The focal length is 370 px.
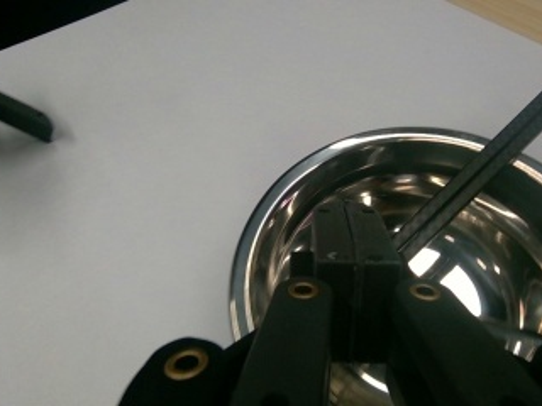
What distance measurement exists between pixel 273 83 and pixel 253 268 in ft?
0.588

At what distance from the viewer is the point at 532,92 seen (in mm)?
230

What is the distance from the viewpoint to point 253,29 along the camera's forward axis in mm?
325

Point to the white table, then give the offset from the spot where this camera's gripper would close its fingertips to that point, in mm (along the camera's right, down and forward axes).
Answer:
(116, 235), offset (-109, 13, 112)

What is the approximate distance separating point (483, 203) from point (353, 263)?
0.111m

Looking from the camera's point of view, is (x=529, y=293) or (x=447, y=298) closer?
(x=447, y=298)

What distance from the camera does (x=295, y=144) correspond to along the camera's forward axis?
239 millimetres

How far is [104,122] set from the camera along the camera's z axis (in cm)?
28.5

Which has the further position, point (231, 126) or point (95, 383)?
point (231, 126)

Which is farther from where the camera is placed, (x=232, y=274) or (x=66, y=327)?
(x=66, y=327)

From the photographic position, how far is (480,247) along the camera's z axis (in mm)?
157

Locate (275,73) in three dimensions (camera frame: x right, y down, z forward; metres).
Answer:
(0.004, -0.100, 0.284)

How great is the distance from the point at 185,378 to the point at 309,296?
25 mm

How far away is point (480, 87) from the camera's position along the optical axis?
0.240 meters

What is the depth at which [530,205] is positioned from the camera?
140 mm

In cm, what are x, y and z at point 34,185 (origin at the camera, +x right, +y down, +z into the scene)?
(-15.6, -1.2, 26.0)

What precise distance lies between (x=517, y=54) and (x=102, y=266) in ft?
1.019

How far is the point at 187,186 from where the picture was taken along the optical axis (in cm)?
23.5
